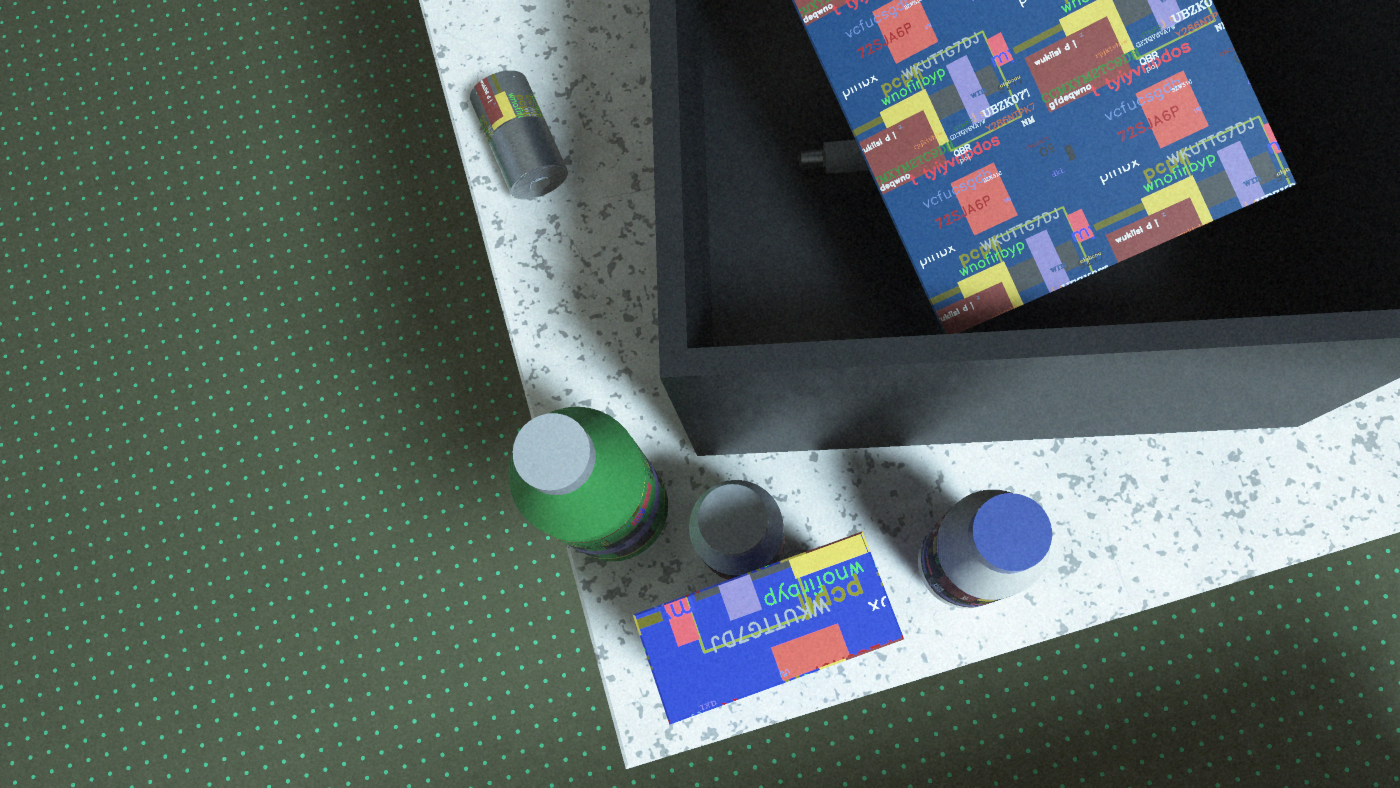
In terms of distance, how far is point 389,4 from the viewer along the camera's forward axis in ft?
4.953

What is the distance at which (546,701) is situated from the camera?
4.259 feet

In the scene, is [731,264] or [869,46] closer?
[869,46]

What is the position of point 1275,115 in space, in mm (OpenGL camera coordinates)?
(278, 134, -571)

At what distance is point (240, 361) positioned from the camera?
141.7cm

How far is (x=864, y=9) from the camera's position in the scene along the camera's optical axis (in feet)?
1.688

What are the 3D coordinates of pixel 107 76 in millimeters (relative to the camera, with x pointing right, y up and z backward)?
(-760, 407, -1519)

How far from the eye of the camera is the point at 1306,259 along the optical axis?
0.546m

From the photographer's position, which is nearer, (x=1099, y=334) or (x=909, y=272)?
(x=1099, y=334)

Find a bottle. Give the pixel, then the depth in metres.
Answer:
[985, 549], 0.454 metres

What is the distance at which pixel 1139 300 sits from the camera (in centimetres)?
60.6

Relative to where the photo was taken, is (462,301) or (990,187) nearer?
(990,187)

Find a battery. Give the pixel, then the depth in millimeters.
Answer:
(518,134), 622 millimeters

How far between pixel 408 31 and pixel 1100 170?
1195 mm

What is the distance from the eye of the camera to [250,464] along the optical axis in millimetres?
1387

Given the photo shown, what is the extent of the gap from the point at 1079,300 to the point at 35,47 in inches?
57.62

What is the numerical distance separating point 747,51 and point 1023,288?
23.4 centimetres

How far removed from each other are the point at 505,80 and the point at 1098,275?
1.074 feet

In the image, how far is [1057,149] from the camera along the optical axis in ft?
1.636
